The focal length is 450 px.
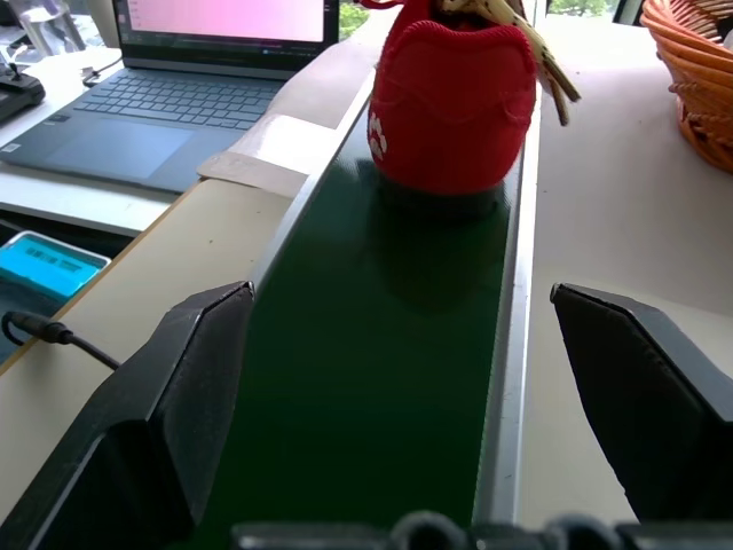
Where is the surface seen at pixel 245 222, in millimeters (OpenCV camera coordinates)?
(-71, -32, 263)

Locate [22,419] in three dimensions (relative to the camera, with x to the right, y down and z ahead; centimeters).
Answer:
(-14.6, 6.1, 18.8)

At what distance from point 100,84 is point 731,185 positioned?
685mm

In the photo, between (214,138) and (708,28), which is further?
(214,138)

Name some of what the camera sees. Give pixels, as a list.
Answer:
- green conveyor [379,344]

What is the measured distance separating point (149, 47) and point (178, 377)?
663 mm

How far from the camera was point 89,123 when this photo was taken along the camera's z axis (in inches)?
20.21

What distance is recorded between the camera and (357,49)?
0.431m

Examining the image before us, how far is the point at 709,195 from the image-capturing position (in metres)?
0.274

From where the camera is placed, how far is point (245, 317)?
98mm

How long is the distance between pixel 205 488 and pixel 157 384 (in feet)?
0.070

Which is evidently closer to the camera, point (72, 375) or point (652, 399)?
point (652, 399)

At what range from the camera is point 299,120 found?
34.5 centimetres

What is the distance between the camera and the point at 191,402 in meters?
0.068

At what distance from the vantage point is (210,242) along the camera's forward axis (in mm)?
254

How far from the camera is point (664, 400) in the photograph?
2.63 inches

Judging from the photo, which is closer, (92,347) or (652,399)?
(652,399)

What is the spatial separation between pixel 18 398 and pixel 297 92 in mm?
292
